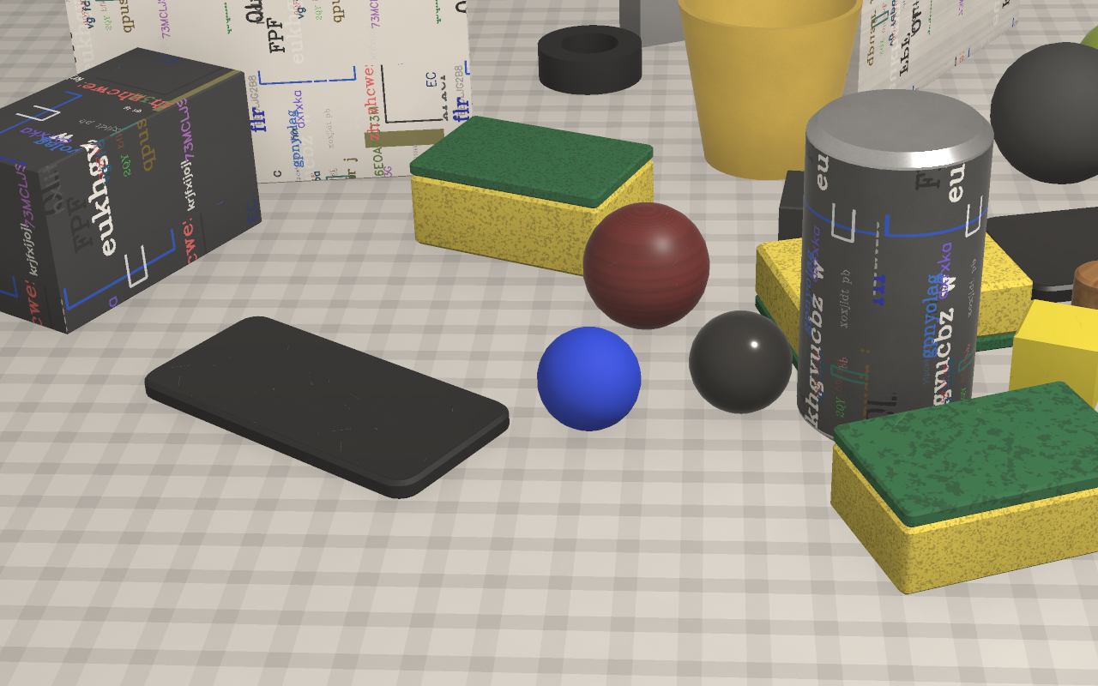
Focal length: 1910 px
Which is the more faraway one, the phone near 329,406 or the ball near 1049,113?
The ball
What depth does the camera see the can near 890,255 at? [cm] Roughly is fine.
67 cm
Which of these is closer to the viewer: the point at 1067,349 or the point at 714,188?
The point at 1067,349
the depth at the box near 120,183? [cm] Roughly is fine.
82 cm
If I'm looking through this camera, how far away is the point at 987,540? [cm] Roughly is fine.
64 cm
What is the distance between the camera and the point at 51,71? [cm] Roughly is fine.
109 cm
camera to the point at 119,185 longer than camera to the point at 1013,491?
Yes
